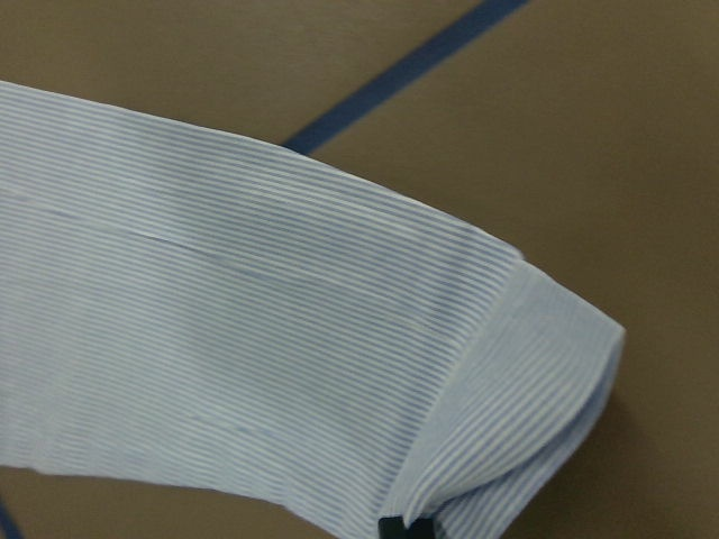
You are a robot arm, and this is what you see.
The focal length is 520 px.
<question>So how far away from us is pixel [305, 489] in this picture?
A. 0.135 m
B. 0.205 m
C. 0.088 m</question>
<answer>B. 0.205 m</answer>
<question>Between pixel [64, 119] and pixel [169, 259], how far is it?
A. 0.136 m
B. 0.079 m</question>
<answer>B. 0.079 m</answer>
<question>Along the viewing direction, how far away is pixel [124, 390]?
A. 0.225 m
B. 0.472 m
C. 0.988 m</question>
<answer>A. 0.225 m</answer>
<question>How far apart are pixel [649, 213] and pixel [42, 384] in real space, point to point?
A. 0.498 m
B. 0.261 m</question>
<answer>B. 0.261 m</answer>
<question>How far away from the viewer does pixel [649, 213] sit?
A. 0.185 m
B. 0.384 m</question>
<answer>A. 0.185 m</answer>
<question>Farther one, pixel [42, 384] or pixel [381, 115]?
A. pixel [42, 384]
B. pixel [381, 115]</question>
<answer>A. pixel [42, 384]</answer>
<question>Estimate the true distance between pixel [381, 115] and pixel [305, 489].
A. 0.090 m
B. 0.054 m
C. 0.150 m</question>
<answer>C. 0.150 m</answer>
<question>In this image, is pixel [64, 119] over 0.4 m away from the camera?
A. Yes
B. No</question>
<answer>B. No</answer>
